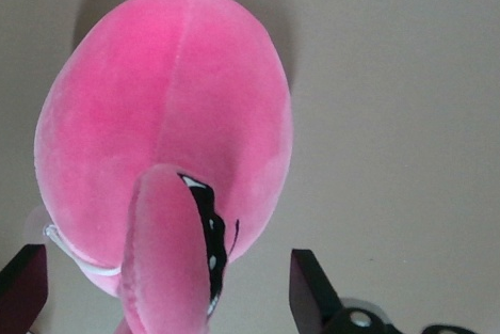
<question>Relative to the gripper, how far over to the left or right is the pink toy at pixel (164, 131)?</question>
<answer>2 mm to the left</answer>
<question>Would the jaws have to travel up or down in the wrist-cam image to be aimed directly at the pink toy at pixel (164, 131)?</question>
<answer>up</answer>
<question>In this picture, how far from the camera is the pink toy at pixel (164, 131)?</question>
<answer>170 mm</answer>
